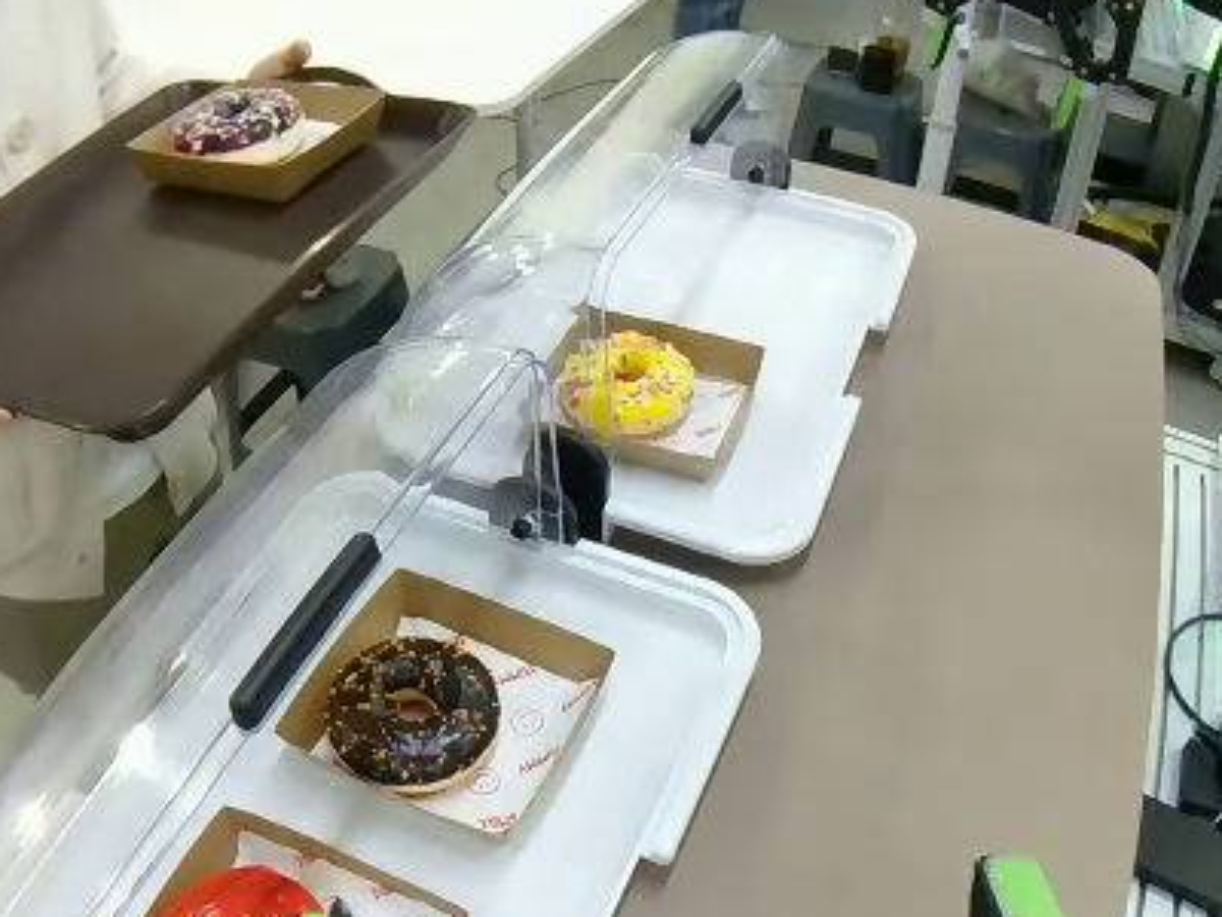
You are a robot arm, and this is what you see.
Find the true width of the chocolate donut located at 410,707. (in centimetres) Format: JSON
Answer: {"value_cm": 9.1}
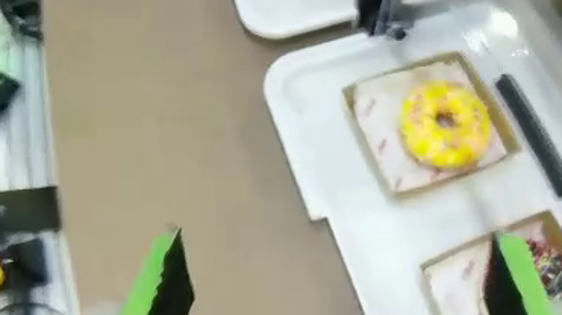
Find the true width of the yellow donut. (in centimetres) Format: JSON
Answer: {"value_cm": 9.3}
